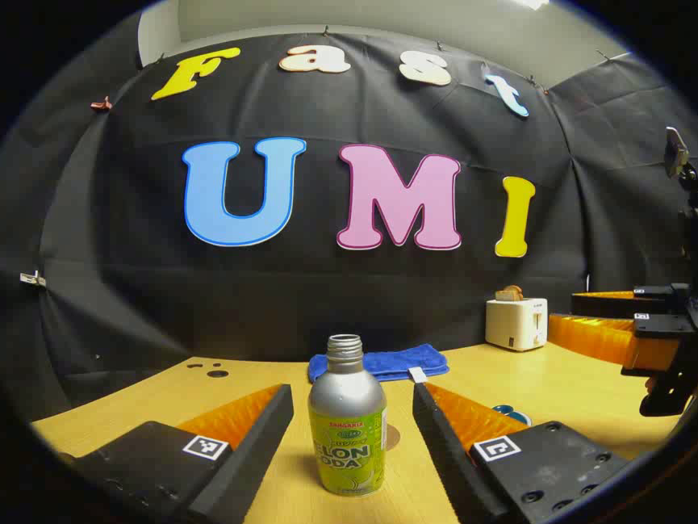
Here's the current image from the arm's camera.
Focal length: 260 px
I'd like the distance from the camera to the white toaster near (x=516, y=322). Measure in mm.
480 mm
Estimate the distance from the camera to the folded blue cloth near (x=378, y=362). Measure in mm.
449 mm
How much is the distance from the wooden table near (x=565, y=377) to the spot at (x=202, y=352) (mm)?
699 mm
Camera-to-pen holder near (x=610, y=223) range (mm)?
not in view
